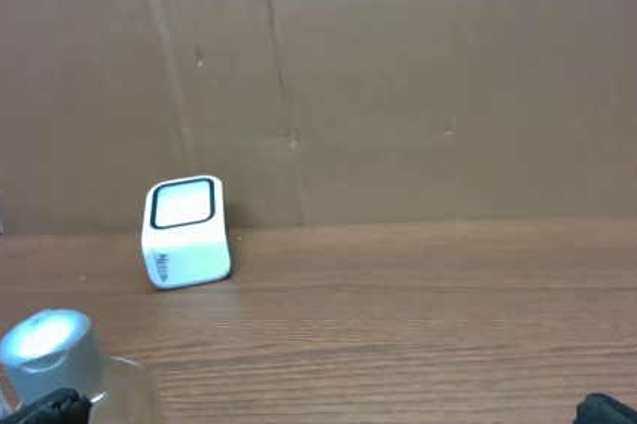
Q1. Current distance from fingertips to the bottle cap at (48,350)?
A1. 0.142 m away.

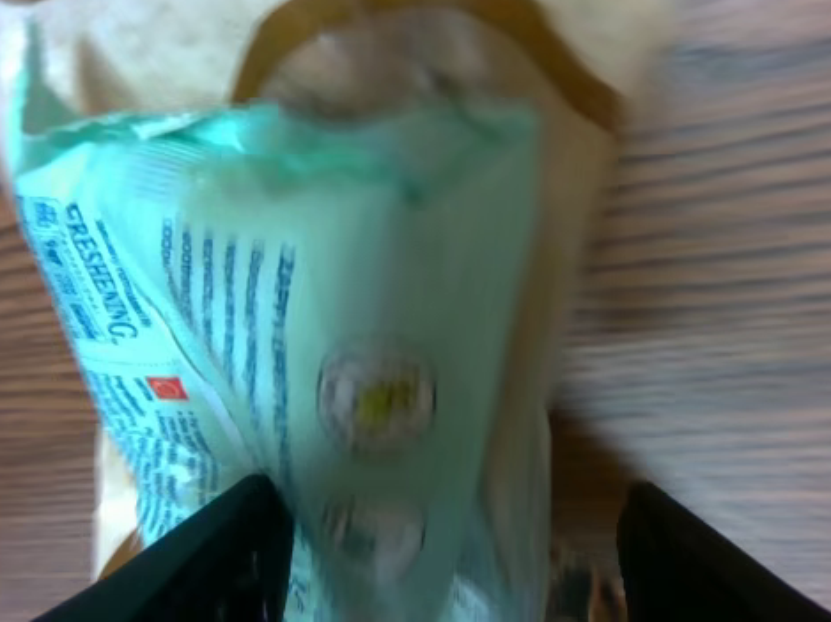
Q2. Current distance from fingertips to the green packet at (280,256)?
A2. 0.049 m away.

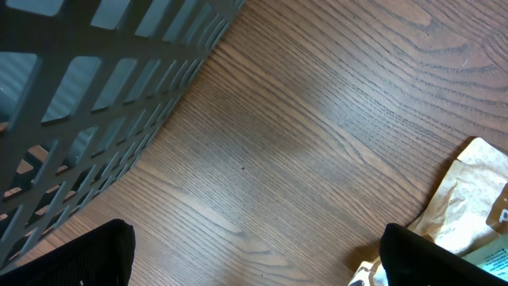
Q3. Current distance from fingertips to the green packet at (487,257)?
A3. 0.240 m away.

